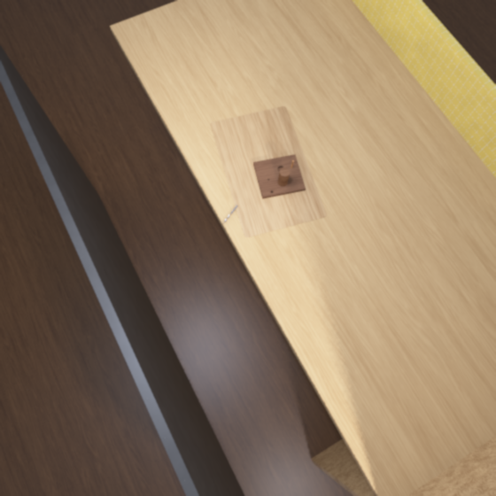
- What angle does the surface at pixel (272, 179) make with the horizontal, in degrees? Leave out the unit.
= 1
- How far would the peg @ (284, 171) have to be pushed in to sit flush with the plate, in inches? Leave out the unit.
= 2.2
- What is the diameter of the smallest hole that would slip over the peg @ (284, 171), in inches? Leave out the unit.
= 1.1
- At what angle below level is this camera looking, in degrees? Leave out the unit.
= 71
